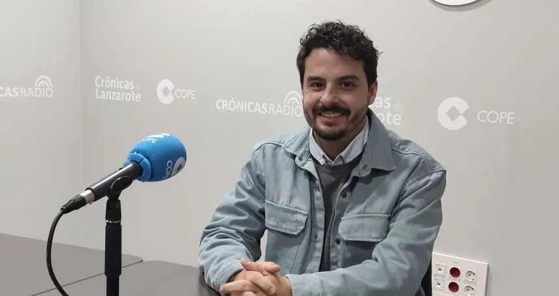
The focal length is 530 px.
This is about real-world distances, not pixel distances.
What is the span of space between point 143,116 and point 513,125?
1.99m

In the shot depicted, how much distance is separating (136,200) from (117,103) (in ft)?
1.93

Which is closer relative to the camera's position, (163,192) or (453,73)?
(453,73)

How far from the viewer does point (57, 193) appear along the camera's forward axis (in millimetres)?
3334

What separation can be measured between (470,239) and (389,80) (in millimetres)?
747

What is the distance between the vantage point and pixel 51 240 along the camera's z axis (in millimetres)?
967

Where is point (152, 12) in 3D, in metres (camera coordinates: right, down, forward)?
(-0.71, -0.76, 2.99)

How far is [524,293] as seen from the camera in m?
2.13

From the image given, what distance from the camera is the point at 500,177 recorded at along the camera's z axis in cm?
212

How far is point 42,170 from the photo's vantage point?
128 inches

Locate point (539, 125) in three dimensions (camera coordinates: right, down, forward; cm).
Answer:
(99, -8, 203)

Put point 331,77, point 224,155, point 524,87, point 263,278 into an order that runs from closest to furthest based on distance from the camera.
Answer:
point 263,278 < point 331,77 < point 524,87 < point 224,155

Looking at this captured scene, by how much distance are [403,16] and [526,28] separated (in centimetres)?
49

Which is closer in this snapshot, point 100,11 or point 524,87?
point 524,87

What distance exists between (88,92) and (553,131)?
2.61m

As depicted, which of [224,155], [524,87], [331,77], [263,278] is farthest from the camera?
[224,155]

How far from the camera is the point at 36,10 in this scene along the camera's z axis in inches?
123

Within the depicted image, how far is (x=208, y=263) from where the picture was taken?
1.39 meters

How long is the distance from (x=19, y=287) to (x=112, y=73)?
2.01 metres

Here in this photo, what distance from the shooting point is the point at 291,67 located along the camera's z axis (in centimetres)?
258

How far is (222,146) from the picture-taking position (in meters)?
2.84

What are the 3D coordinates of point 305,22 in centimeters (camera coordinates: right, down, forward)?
(12, -59, 251)

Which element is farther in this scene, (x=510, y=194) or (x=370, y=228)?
(x=510, y=194)
